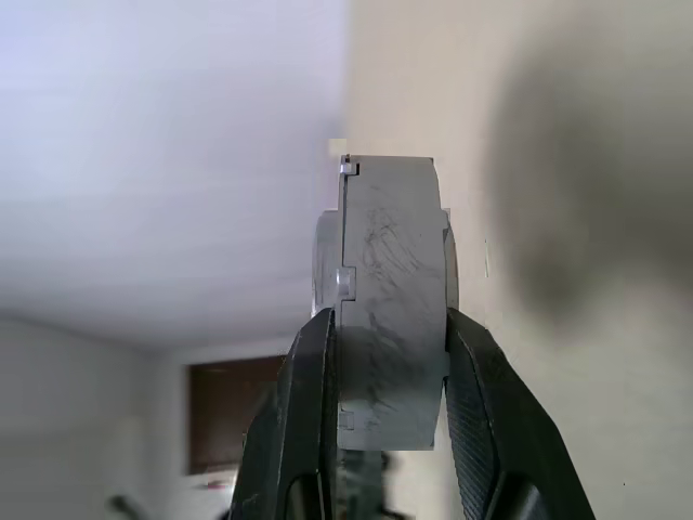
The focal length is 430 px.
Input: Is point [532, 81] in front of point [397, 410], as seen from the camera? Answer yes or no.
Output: No
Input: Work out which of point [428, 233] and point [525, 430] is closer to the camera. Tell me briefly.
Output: Closer: point [525, 430]
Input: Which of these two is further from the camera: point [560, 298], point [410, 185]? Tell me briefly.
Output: Farther: point [560, 298]
